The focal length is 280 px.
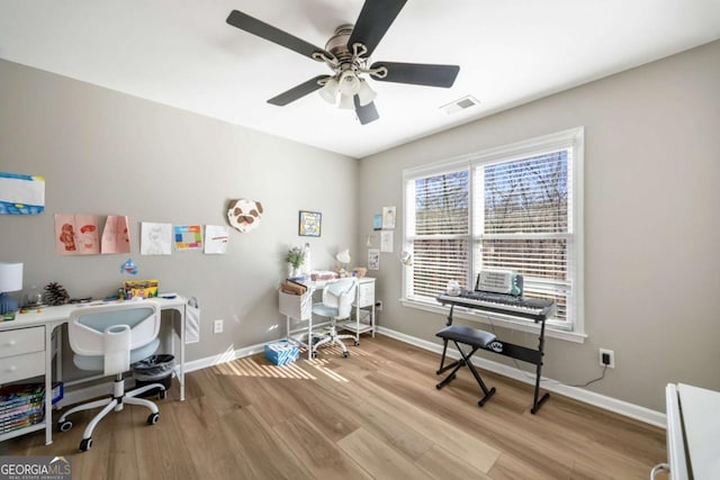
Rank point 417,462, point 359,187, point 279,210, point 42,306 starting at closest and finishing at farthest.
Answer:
point 417,462, point 42,306, point 279,210, point 359,187

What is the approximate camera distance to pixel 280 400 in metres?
2.26

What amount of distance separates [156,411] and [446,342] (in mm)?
2330

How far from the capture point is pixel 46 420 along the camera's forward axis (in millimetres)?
1750

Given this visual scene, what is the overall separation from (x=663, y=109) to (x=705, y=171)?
1.64 ft

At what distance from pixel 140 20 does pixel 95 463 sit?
8.37 ft

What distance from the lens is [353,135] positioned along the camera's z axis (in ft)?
11.0

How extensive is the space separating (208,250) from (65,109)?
1.50m

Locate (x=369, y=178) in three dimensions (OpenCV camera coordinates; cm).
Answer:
(14, -90, 412)

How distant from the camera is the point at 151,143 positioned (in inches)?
101

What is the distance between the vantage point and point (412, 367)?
2.87m

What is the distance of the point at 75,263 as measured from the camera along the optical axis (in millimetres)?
2238

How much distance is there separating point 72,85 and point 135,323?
76.6 inches

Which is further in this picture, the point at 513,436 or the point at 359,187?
the point at 359,187

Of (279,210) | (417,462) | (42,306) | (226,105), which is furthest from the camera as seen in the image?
(279,210)

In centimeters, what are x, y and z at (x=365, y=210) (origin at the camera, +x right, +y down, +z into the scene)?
(7, -43, 416)

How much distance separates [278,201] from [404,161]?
1.67m

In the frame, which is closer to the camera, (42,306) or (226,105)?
(42,306)

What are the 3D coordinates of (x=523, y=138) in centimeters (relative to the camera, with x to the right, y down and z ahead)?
(150, -93, 259)

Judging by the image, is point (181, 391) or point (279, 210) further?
point (279, 210)

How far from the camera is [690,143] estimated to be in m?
1.86

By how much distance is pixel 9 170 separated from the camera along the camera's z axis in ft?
6.61

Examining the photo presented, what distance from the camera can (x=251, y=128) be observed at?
3154mm
